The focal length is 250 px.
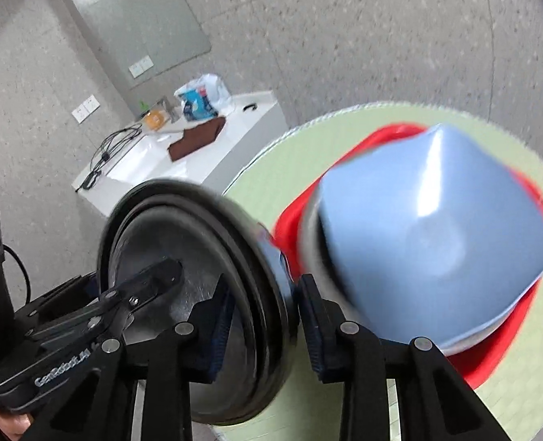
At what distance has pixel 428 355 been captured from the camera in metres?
0.059

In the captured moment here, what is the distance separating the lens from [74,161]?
106.1 centimetres

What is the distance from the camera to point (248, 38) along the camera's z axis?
583mm

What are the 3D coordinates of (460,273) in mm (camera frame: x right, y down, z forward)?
(156, 44, 158)

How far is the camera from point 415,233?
0.655 ft

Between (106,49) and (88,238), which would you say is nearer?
(106,49)

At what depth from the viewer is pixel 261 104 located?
2.505 ft

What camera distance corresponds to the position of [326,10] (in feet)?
1.361

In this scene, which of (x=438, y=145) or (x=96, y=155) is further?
(x=96, y=155)

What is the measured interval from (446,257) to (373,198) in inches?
3.43

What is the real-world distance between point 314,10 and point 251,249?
620mm

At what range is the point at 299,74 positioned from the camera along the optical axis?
2.030 feet

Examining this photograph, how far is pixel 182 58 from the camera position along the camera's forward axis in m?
0.752

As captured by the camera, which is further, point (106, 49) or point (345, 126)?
point (106, 49)

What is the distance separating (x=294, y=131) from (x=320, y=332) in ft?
1.352

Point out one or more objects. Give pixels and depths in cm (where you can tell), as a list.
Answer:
- brown box (197, 141): 72.0 cm
- round counter (294, 177): 36.9 cm
- white counter (253, 129): 68.6 cm
- red tray (483, 361)

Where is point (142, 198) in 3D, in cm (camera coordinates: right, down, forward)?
(-6.9, -1.2, 12.0)

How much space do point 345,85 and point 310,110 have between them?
157 mm
